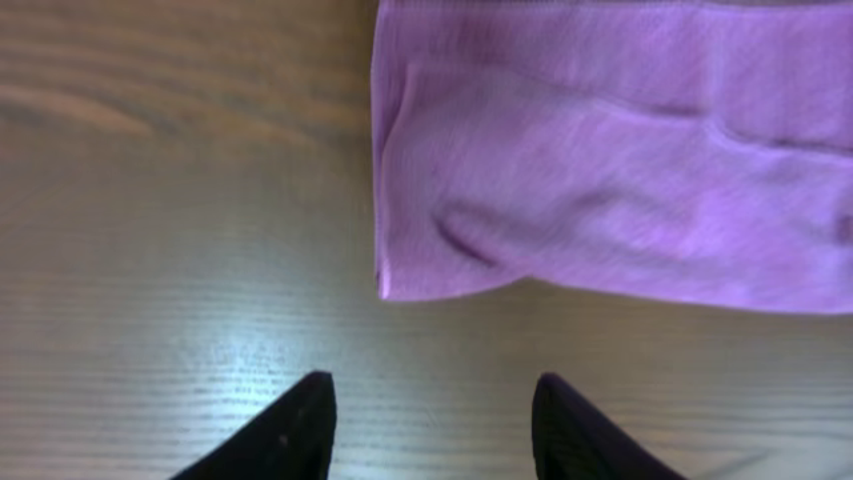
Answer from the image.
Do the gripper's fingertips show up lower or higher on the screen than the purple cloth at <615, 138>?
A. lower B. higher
A
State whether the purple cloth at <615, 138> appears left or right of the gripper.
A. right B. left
A
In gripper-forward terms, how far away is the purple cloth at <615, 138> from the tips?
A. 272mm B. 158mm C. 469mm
B
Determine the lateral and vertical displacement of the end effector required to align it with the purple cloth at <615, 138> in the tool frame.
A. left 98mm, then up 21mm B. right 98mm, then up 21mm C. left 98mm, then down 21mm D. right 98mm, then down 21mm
B
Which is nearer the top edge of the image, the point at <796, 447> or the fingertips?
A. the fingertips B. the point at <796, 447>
A
